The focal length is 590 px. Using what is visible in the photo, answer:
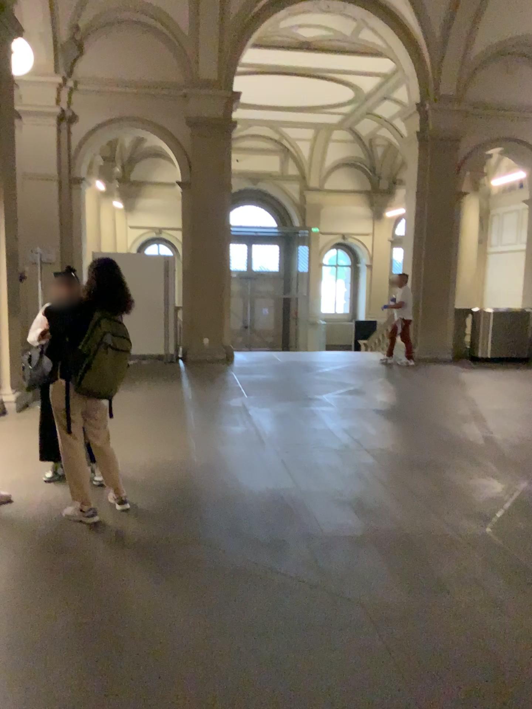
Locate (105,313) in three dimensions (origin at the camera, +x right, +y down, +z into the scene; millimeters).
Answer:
(-944, -230, 3434)

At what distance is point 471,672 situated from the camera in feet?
7.54

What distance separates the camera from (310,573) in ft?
10.1

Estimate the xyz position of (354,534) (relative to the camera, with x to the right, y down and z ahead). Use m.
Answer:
(0.53, 1.10, 3.54)

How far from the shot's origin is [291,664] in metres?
2.33

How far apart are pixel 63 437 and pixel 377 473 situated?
2414mm

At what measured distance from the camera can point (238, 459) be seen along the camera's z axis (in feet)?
16.1

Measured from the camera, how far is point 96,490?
4.05 m

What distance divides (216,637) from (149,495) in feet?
5.62

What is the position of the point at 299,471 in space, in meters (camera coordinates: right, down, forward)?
(0.26, 0.94, 4.68)

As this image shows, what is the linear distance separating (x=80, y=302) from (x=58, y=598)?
62.2 inches

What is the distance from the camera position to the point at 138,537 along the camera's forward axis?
343 centimetres

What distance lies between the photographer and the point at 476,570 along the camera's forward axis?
10.3 ft

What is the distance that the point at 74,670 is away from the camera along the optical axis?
7.45 feet

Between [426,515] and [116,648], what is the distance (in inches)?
86.8

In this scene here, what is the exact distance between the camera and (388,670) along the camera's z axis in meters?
2.31
